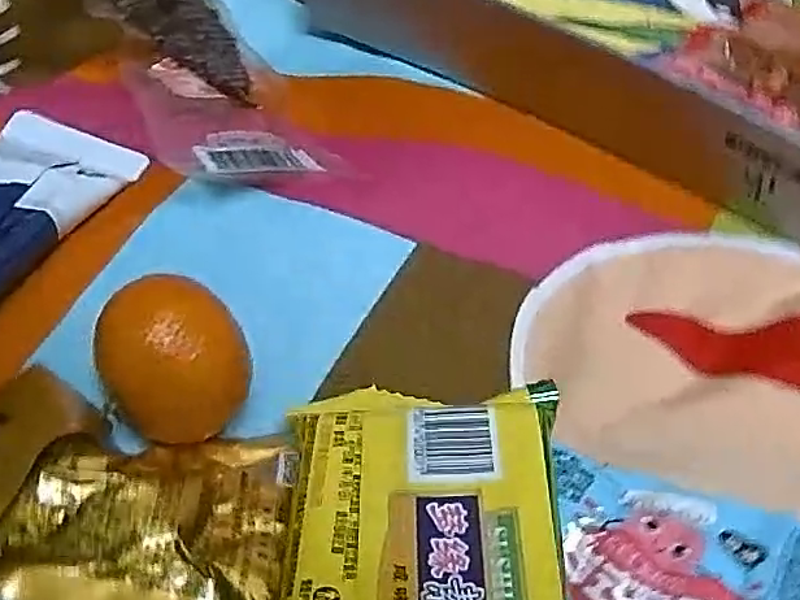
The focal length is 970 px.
Bucketing x into two bins where bin 0 is the left half, which does the gold foil packet at (162, 542) fall in, column 0 or column 1? Format: JSON
Answer:
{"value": "column 0"}
Sweeping sideways from the photo's centre, which direction gets you to the edge without ever passing the tangerine at (169, 348), right or left? Format: JSON
Answer:
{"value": "right"}
If a grasp were aimed at the exact centre of this view, on which side of the gold foil packet at (162, 542) would the gripper close, right or left? Format: JSON
Answer:
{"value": "right"}
